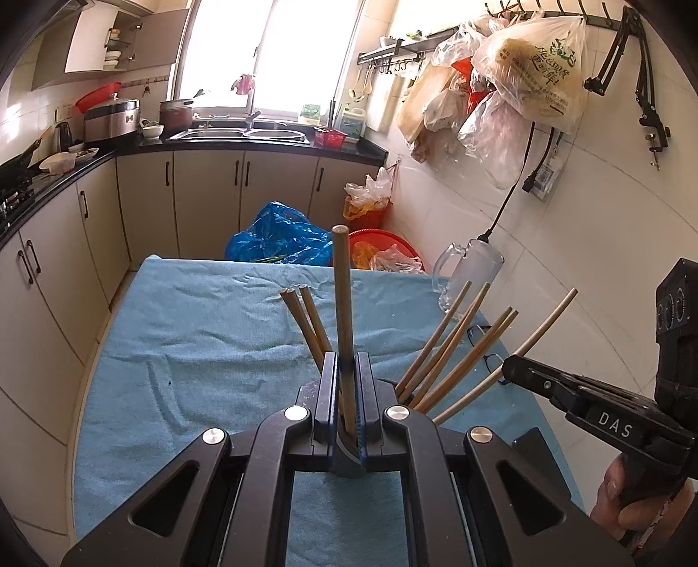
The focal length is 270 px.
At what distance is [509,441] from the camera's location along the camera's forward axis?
0.311 m

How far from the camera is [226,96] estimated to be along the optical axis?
4.293 ft

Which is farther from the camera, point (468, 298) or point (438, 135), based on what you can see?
point (438, 135)

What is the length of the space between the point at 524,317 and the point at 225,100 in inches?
78.30

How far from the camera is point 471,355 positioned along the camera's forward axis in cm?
19.9

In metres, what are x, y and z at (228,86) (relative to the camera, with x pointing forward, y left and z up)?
(1.262, 0.787, 1.356)

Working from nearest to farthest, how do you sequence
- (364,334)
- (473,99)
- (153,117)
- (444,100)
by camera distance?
(364,334) → (473,99) → (444,100) → (153,117)

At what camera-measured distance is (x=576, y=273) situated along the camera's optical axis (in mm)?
422

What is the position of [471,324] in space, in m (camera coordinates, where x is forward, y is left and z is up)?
(0.507, -0.256, -0.070)

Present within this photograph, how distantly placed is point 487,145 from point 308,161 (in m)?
0.903

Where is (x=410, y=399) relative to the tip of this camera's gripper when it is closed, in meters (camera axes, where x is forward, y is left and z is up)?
(0.102, -0.059, -0.067)

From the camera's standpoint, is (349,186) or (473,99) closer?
(473,99)

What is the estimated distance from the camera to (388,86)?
1143 mm

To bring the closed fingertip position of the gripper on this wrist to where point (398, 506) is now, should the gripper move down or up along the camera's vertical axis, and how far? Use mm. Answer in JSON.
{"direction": "down", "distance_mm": 206}

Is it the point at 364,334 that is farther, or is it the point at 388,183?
the point at 388,183

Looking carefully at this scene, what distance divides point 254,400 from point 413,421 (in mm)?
268

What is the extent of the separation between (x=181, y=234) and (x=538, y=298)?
62.56 inches

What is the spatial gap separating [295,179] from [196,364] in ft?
3.790

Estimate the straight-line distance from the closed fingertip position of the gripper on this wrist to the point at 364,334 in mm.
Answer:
296

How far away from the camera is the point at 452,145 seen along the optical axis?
0.759m

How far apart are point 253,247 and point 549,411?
2.958ft

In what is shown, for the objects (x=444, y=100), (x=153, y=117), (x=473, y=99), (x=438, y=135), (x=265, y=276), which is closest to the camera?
(x=265, y=276)

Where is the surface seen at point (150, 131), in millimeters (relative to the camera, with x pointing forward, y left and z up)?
(956, 1056, 859)

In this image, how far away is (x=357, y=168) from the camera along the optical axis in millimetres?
1285

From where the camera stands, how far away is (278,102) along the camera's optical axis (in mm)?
1425

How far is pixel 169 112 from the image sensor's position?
1.027 meters

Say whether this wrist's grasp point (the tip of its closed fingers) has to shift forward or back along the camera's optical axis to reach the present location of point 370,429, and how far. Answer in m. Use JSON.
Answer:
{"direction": "back", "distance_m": 0.056}
